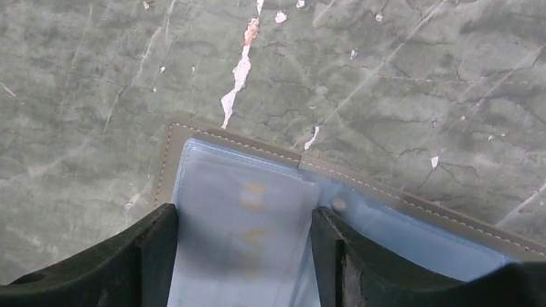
lateral offset of the card holder at pixel column 246, row 206 from the gripper fingers? 0.3 cm to the left
